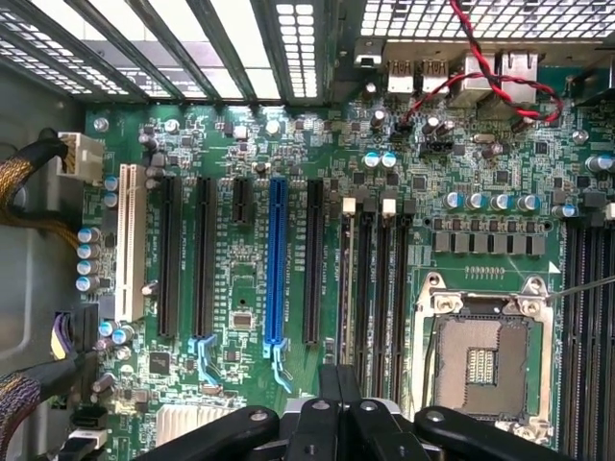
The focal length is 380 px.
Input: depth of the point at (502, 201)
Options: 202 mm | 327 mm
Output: 202 mm
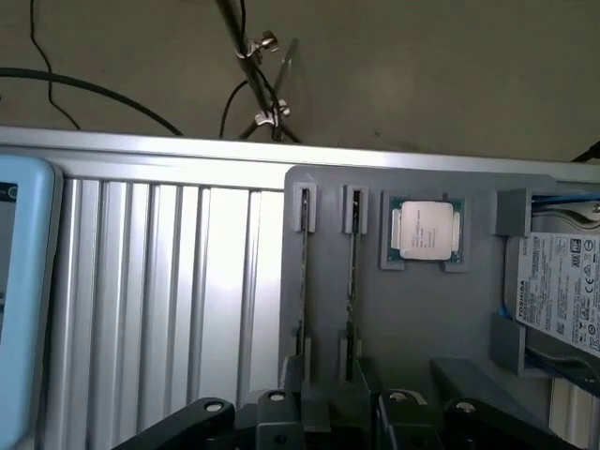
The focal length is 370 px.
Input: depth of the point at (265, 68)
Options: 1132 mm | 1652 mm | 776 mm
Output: 1132 mm
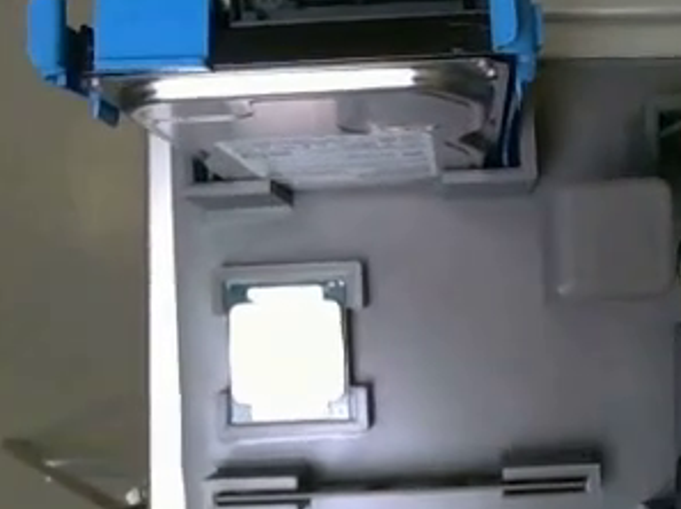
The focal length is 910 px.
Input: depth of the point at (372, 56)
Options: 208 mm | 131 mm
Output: 208 mm
